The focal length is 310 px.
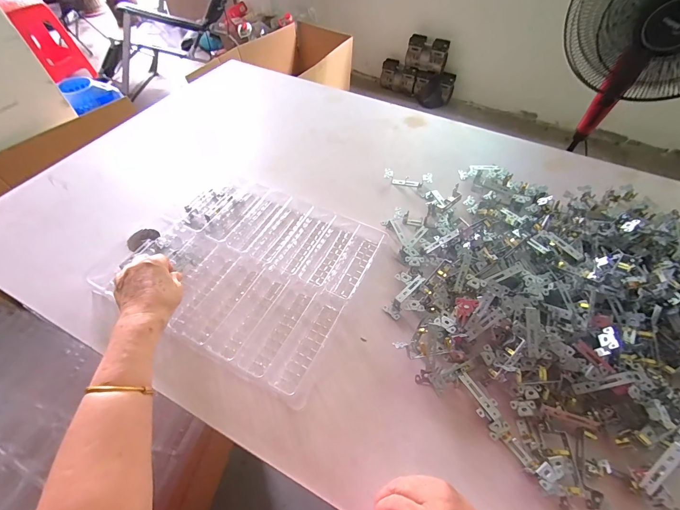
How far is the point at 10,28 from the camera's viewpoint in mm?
1322

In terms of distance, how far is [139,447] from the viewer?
0.326 metres

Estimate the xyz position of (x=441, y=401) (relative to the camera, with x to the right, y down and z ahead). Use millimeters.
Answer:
(147, 212, 442)

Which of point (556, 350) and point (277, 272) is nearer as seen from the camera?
point (556, 350)

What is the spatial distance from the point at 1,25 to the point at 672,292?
2278mm

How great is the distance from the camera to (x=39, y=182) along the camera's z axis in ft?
2.395

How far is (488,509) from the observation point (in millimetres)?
373

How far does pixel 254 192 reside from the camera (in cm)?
68.7

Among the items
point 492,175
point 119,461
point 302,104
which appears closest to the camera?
point 119,461

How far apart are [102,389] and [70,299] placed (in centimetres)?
30.2

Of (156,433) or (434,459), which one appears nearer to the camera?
(434,459)

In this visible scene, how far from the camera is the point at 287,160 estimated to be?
789mm

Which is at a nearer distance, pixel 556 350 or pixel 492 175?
pixel 556 350

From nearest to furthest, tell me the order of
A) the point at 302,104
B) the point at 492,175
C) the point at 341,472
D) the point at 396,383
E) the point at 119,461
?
the point at 119,461
the point at 341,472
the point at 396,383
the point at 492,175
the point at 302,104

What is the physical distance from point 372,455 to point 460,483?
117 mm

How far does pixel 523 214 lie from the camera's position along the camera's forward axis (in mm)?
648

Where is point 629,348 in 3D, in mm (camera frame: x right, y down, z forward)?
(421, 136, 440)

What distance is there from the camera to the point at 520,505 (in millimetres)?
371

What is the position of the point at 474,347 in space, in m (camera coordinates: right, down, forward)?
(0.216, 0.149, 0.491)

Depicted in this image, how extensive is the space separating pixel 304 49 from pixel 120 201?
2.351 meters

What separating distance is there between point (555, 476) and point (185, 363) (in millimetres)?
522

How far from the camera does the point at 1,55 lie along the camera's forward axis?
4.318ft

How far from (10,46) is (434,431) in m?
2.075
